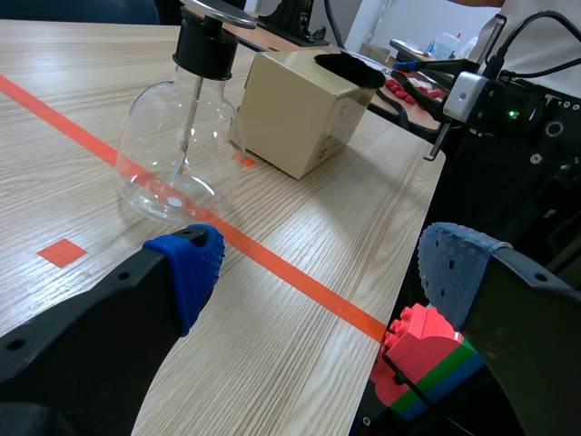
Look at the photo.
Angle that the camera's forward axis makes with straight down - 55 deg
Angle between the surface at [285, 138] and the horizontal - 89 deg
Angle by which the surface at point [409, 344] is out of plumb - 2 deg
